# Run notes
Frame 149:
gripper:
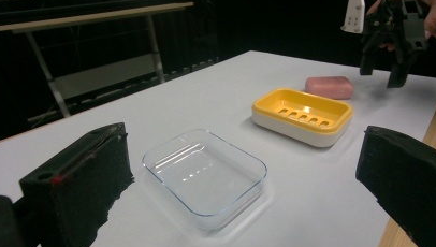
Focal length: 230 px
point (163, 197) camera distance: 10 inches
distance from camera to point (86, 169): 3 inches
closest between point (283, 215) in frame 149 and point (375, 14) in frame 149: point (283, 215) in frame 149
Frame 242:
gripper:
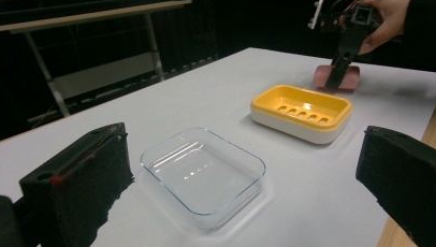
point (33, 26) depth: 42 inches
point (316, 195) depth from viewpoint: 9 inches
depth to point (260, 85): 20 inches
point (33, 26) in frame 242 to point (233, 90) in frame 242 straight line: 43 inches
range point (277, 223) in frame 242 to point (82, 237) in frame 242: 7 inches
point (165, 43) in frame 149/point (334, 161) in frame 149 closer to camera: point (334, 161) in frame 149
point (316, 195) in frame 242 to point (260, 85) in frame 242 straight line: 12 inches
